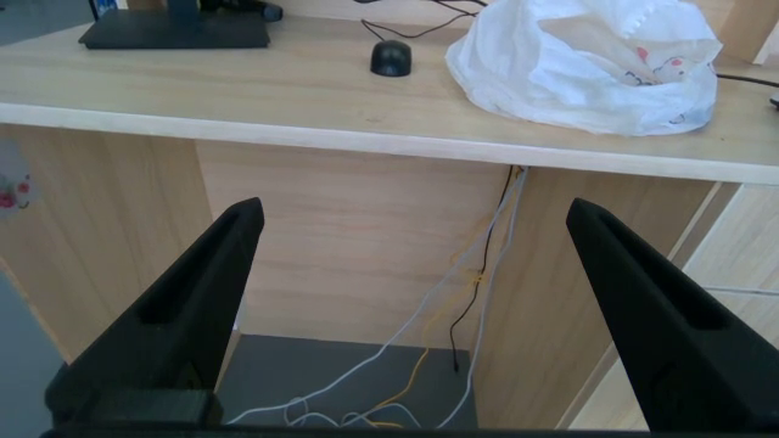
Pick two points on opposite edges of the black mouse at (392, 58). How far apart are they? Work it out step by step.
True span ~ 5.0 cm
Endpoints: (371, 58), (410, 58)
Span in pixels = 410 - 371 = 39 px
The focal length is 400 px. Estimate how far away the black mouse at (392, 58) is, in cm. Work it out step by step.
Depth = focal length * true span / span in pixels = 400 * 5.0 / 39 = 51.3 cm
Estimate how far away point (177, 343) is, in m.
0.076
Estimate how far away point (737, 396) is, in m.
0.067
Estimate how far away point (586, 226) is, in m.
0.125
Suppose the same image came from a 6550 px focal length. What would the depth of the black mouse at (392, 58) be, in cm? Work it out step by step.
Depth = focal length * true span / span in pixels = 6550 * 5.0 / 39 = 839.7 cm
